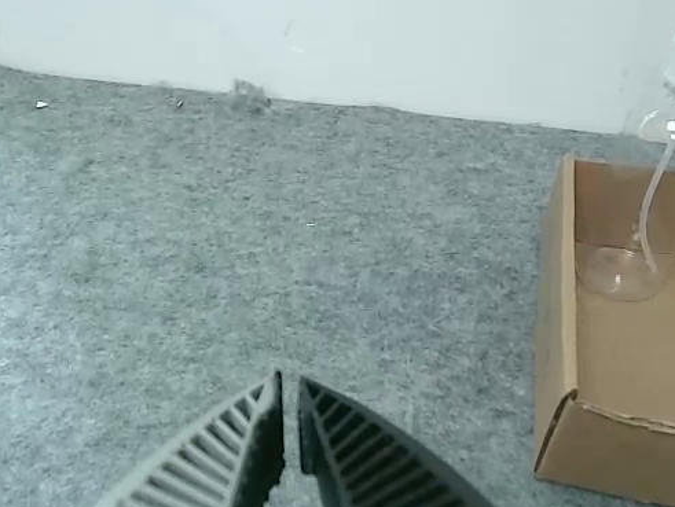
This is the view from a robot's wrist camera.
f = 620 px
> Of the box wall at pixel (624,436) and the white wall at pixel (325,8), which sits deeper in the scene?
The white wall
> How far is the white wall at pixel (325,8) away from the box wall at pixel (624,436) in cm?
~34 centimetres
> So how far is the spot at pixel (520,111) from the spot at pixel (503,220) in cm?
~12 centimetres
